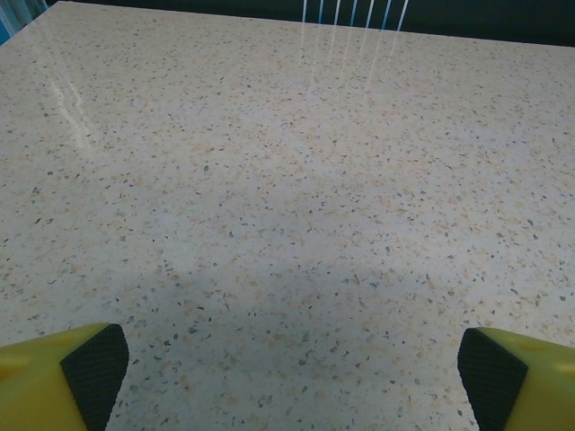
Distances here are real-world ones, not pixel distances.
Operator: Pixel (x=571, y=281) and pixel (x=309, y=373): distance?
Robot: approximately 15.8 centimetres
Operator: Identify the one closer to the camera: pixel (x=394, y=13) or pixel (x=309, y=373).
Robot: pixel (x=309, y=373)
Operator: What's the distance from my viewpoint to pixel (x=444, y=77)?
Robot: approximately 33.0 centimetres
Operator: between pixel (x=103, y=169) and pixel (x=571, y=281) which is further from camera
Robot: pixel (x=103, y=169)
